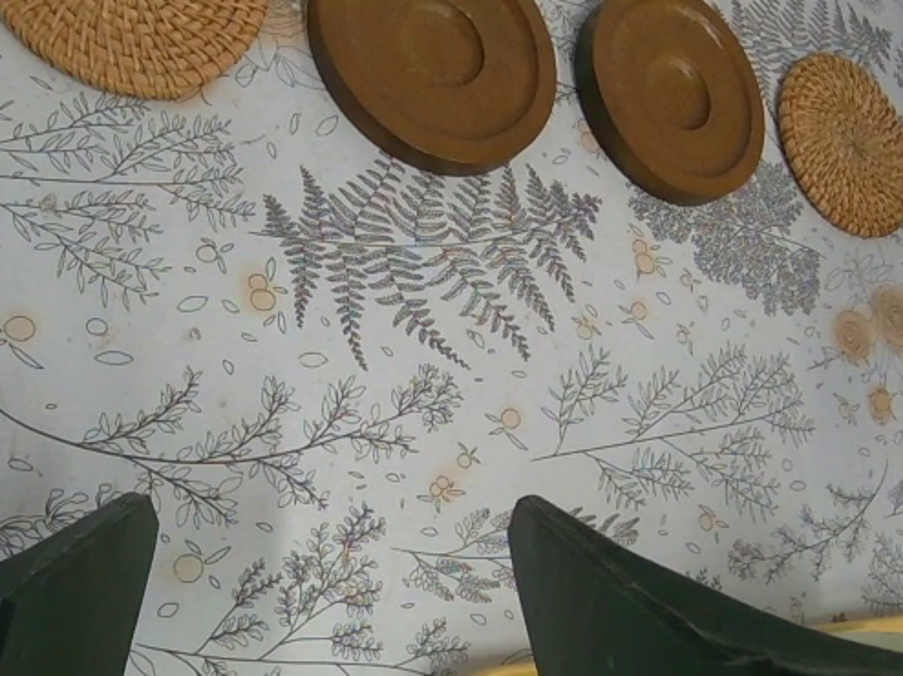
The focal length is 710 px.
The axial distance from the jaws to the brown coaster @ x=435, y=61 is 0.214m.
Lining my fingers up with the brown coaster @ x=435, y=61 takes a sideways move of 0.040m right.
To be level with the tan coaster @ x=150, y=37, the gripper must still advance 0.174m.
